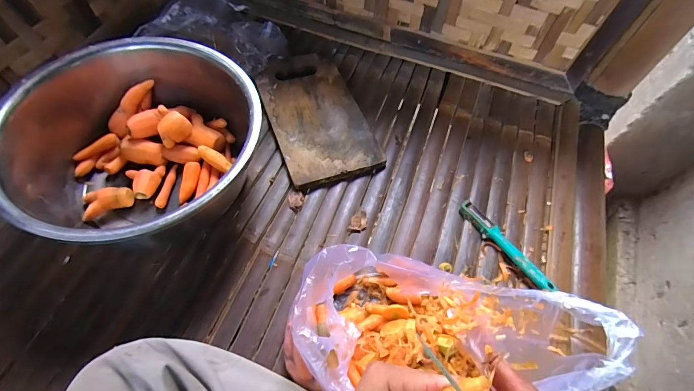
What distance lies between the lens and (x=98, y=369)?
0.31 m

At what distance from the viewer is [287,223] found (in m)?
0.53

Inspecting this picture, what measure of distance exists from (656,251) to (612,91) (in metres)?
0.66

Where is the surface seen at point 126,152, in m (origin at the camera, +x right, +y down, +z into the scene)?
(-0.326, -0.063, 0.527)

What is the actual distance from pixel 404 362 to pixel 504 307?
0.12 metres

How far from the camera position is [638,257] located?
3.479ft

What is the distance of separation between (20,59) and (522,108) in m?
0.83

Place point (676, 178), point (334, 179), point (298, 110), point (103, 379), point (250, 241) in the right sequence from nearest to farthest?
1. point (103, 379)
2. point (250, 241)
3. point (334, 179)
4. point (298, 110)
5. point (676, 178)

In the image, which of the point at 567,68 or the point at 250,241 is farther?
the point at 567,68

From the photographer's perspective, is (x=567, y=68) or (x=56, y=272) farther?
(x=567, y=68)

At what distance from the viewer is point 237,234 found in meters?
0.51

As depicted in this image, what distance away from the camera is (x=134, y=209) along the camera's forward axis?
51.2cm

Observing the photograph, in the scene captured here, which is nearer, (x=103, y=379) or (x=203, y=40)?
(x=103, y=379)

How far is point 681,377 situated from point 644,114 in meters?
0.65

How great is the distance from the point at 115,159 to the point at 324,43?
17.62 inches

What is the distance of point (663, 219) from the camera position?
1.04 metres

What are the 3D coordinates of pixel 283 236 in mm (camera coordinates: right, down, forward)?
(-92, 59, 515)

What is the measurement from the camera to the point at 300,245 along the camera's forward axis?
0.51m

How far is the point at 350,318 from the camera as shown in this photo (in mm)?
433

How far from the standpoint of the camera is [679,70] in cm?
88.4

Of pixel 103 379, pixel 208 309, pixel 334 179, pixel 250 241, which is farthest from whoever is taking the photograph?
pixel 334 179

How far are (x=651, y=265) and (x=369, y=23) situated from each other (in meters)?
1.02

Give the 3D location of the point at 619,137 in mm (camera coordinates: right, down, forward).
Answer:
(800, -171, 1047)
